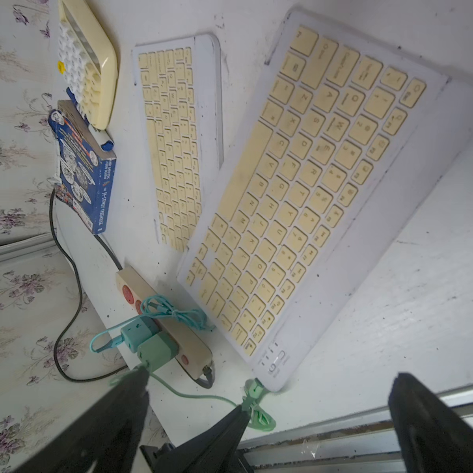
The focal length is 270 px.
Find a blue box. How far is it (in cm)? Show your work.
Pixel: (86, 163)
Endpoints: (79, 114), (92, 232)
Span in the image = √((92 - 79)² + (232 - 114)²) = 119 px
Physical span ≈ 21.4 cm
Distance = focal length · physical span / span in the image = 270 · 21.4 / 119 = 48.6 cm
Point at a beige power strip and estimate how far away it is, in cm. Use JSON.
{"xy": [194, 353], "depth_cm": 42.3}
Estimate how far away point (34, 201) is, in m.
0.756
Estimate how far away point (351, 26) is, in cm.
17.7
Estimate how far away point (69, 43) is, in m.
0.373
